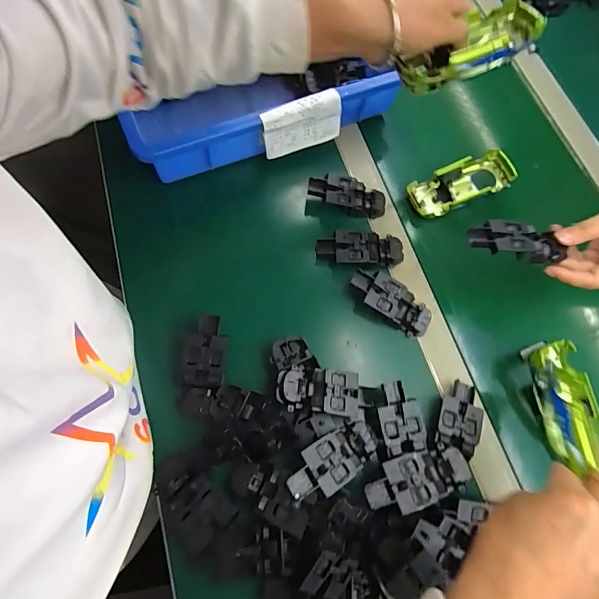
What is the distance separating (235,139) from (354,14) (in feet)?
0.606

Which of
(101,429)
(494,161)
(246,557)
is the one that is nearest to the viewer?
(101,429)

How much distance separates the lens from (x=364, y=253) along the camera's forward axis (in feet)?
1.478

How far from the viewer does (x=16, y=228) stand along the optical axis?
234 mm

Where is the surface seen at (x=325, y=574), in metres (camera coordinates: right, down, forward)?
(0.022, 0.228, 0.329)

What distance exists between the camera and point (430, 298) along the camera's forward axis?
1.506 feet

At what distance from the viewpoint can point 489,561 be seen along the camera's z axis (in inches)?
9.78

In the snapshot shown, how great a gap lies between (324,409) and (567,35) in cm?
77.7

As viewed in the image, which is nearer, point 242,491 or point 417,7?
point 417,7

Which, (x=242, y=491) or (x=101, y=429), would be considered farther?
(x=242, y=491)

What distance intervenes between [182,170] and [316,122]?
17.2 centimetres

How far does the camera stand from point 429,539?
13.08 inches

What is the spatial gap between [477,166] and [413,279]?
193mm

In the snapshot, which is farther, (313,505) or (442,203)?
(442,203)

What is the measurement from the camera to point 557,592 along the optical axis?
0.232 meters

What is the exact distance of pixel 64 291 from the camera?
0.268m

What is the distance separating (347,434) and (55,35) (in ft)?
1.299

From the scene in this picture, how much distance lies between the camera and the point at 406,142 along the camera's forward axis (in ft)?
1.848

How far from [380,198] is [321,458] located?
31.5 cm

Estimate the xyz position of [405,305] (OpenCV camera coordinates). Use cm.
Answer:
(12.0, 0.7, 43.9)

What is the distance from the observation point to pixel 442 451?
0.375m

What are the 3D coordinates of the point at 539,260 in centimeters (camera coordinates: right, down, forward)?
(24.9, -4.1, 39.6)

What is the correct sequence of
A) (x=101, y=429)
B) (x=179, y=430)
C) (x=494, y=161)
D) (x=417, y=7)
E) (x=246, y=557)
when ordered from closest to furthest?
(x=101, y=429) → (x=417, y=7) → (x=246, y=557) → (x=179, y=430) → (x=494, y=161)
